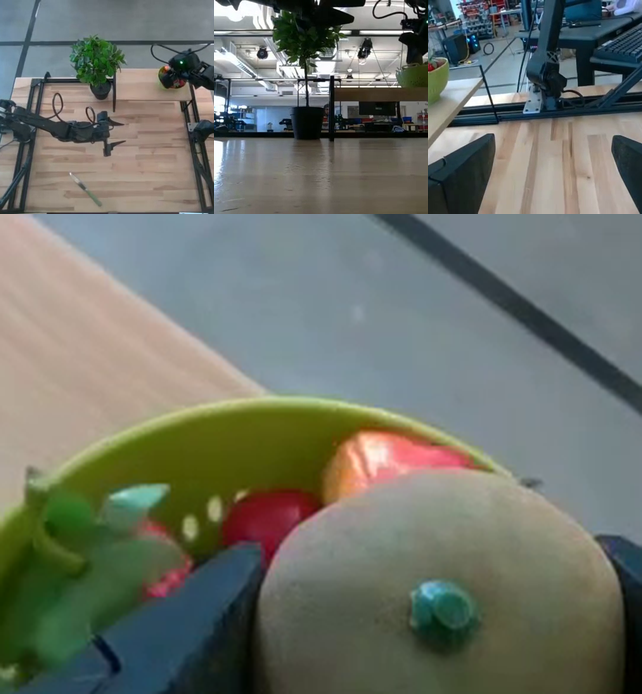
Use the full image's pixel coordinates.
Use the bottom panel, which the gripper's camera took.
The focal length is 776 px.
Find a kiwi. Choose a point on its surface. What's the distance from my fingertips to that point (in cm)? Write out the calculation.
Where the fingertips would meet: pixel (445, 580), depth ≈ 10.9 cm
Kiwi: pixel (437, 666), depth ≈ 8.0 cm
Forward = object depth - fingertip depth = 8.0 - 10.9 = -2.9 cm
Right of the fingertips ≈ -0.4 cm
Down from the fingertips ≈ 0.4 cm
Distance = sqrt(forward^2 + right^2 + down^2) = sqrt((-2.9)^2 + (-0.4)^2 + 0.4^2) = 3.0 cm
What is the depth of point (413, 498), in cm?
8.9
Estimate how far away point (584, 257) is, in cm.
186.3
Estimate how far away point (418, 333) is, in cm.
159.6
